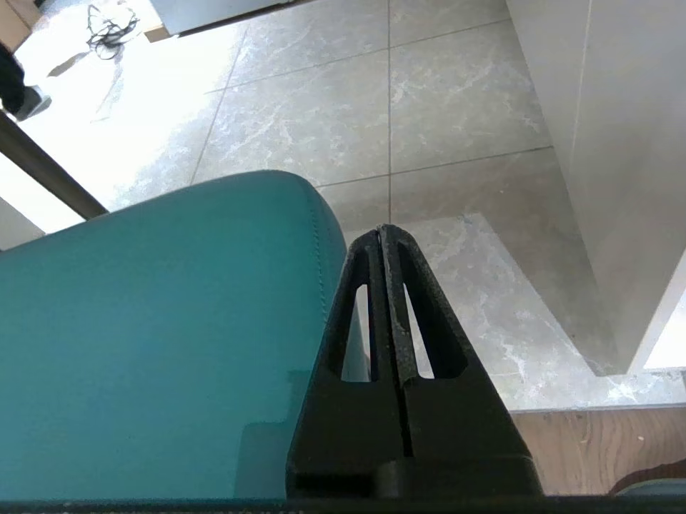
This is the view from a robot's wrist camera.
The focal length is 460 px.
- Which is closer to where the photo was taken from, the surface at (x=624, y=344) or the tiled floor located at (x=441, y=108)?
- The surface at (x=624, y=344).
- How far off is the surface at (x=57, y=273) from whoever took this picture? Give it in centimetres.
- Somewhere near 27.9 cm.
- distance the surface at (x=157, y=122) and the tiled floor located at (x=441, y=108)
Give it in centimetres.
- Close to 102.6 cm.
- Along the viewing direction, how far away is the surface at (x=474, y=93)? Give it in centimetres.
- The surface at (x=474, y=93) sits about 121.6 cm away.
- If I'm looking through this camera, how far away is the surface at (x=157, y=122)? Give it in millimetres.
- Maybe 1651 mm.
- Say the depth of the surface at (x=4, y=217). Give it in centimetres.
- Roughly 123.0 cm from the viewpoint.
